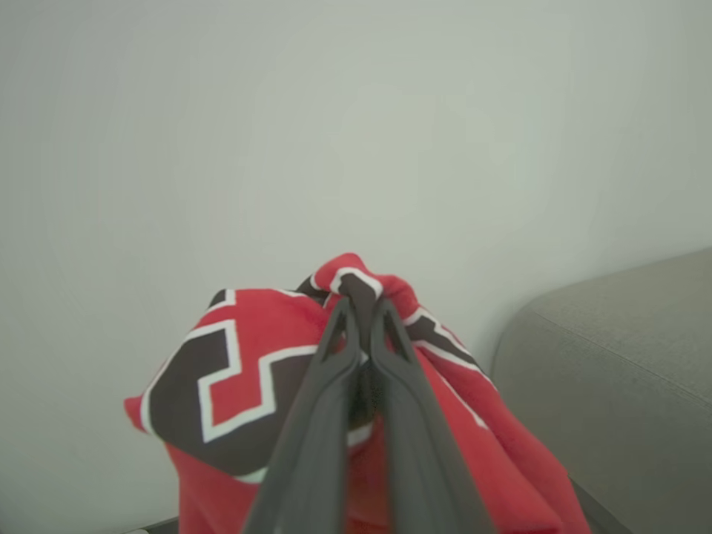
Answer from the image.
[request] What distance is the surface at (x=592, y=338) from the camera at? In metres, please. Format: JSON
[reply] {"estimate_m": 0.505}
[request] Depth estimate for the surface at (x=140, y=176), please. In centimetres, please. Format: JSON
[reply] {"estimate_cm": 43.8}
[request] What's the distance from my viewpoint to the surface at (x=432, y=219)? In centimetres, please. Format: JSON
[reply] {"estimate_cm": 58.5}
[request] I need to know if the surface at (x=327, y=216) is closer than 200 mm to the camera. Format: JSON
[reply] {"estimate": false}
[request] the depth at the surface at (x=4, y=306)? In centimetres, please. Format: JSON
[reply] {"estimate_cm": 43.3}
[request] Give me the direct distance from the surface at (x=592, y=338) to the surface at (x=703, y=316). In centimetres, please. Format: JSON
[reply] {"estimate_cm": 15.0}
